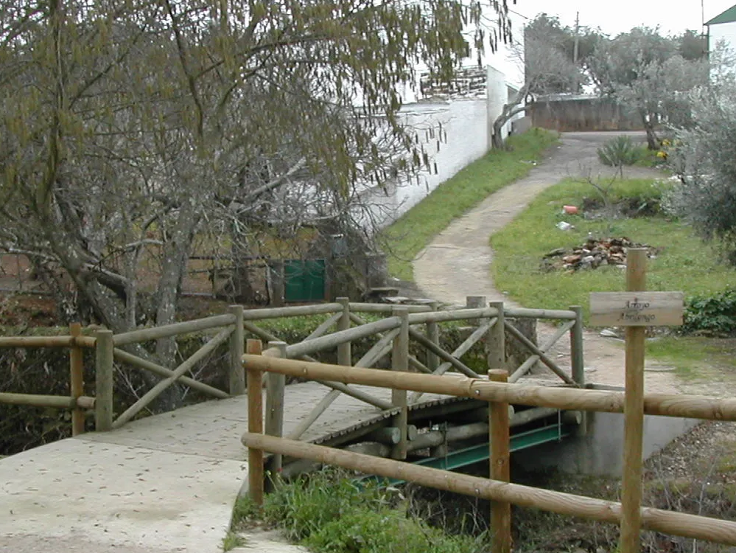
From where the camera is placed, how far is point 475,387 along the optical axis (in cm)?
599

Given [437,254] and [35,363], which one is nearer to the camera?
[35,363]

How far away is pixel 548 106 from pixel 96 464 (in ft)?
141

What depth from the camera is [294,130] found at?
32.3 ft

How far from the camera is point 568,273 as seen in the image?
24.4m

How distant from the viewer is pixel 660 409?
16.8 feet

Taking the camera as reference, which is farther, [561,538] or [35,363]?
[35,363]

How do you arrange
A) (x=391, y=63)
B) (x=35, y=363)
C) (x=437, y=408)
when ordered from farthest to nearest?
(x=35, y=363), (x=437, y=408), (x=391, y=63)

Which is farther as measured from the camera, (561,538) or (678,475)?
(678,475)

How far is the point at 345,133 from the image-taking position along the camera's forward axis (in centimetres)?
989

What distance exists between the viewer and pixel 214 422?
959 centimetres

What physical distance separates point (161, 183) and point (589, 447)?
20.1ft

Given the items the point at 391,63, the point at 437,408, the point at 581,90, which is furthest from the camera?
the point at 581,90

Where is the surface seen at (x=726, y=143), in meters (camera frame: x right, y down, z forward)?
(5.80, -2.16, 18.62)

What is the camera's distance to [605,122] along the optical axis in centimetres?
4897

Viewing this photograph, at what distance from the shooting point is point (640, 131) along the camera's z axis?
4652 cm

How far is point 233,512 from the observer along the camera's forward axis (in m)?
6.77

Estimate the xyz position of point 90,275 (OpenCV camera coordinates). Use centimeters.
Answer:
(-282, -1, 1117)

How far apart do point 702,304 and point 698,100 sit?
3.67 m

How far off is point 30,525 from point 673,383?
11.2m

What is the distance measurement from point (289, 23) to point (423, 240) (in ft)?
63.0

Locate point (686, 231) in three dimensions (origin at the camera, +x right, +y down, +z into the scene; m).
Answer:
(7.75, -1.09, 27.90)

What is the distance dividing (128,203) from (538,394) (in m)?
6.65
